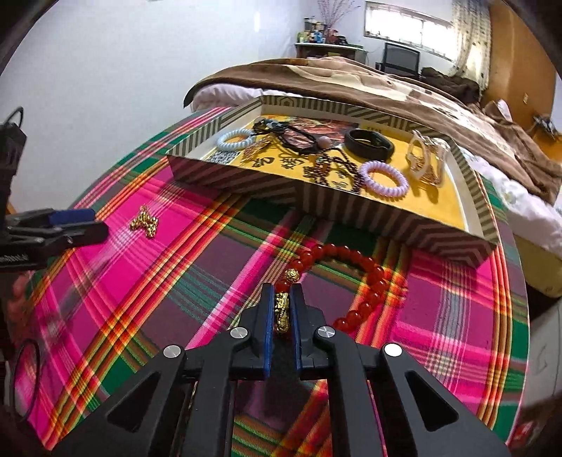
Could you estimate how much farther pixel column 122, row 187 is from the camera than pixel column 212, row 173?
=> About 4.1 centimetres
Who's closer to the camera, pixel column 184, row 145 or pixel column 356, row 275?
=> Pixel column 356, row 275
how far away is pixel column 141, row 239 from pixel column 356, row 275
=> About 18.0 centimetres
How far is pixel column 249, row 135 from me, looking through this camera?
=> About 26.4 centimetres
Am I right that pixel column 141, row 239 is closer to the camera than pixel column 299, row 115, or not? (Y/N)
=> Y
how far away is pixel column 299, row 115 from pixel column 249, row 135
=> About 11.7 centimetres
